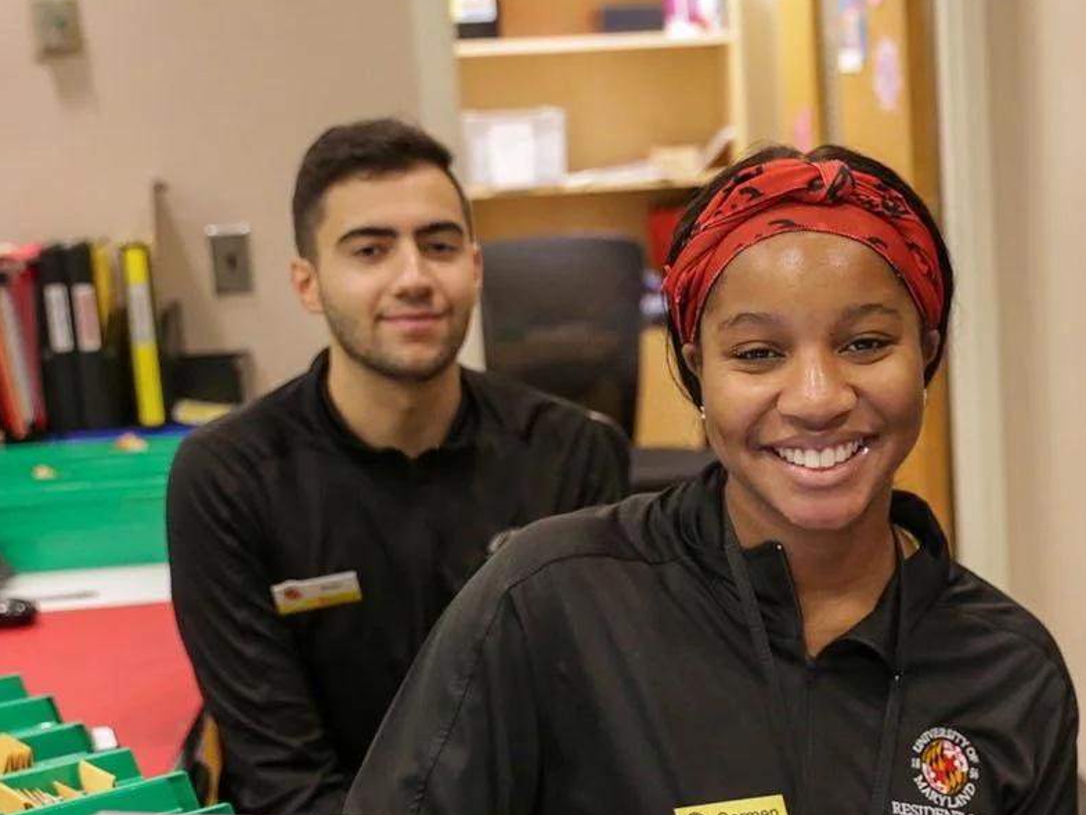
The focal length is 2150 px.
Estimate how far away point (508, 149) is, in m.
6.488
